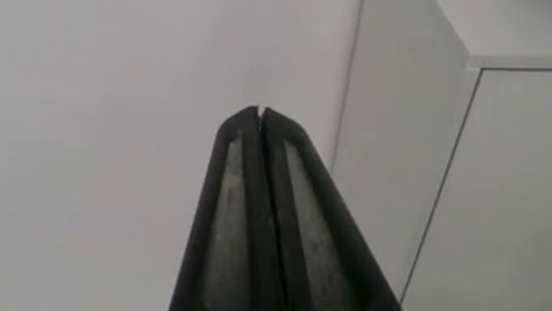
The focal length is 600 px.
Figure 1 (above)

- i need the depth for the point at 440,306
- about 0.570 m
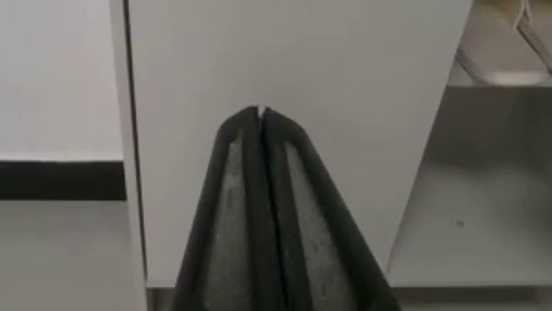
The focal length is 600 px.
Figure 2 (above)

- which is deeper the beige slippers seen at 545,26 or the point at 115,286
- the point at 115,286
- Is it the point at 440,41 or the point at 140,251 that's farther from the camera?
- the point at 140,251
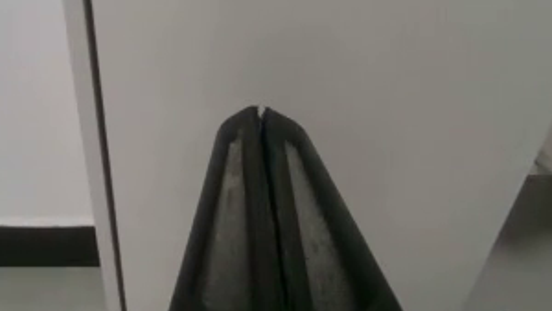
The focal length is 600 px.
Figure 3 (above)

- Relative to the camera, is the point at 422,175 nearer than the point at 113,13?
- no
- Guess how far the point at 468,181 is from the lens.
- about 0.378 m
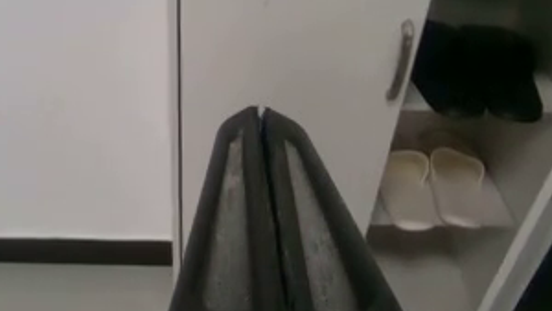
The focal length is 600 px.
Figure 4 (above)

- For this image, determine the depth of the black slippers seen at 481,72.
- about 0.860 m
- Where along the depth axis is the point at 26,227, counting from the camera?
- about 1.185 m
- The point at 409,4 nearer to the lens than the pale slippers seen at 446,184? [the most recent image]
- yes
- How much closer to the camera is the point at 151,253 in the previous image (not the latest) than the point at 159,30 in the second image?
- 0.060 m
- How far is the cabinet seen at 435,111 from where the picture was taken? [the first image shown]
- about 0.462 m
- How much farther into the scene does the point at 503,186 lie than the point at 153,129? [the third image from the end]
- about 0.329 m
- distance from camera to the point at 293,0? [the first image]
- about 0.684 m
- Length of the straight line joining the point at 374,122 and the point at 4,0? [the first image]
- about 0.427 m
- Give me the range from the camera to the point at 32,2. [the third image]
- about 0.565 m
